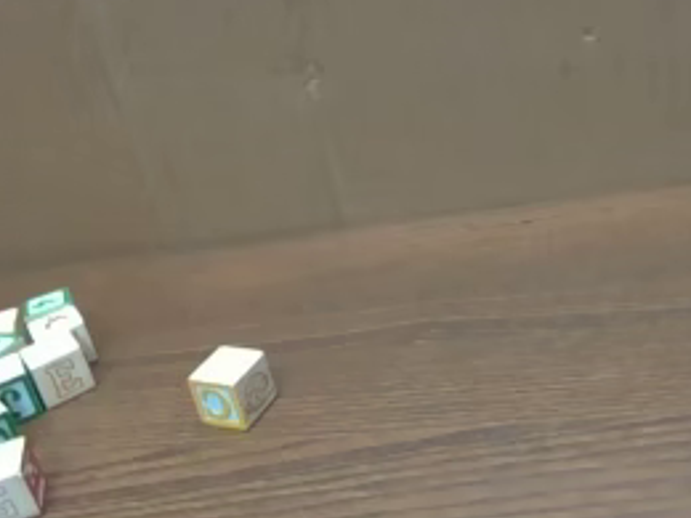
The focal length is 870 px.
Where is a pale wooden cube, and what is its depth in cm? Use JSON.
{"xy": [232, 383], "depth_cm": 43.3}
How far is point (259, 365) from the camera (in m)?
0.45
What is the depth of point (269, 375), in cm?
45.7
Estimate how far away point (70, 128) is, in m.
0.66
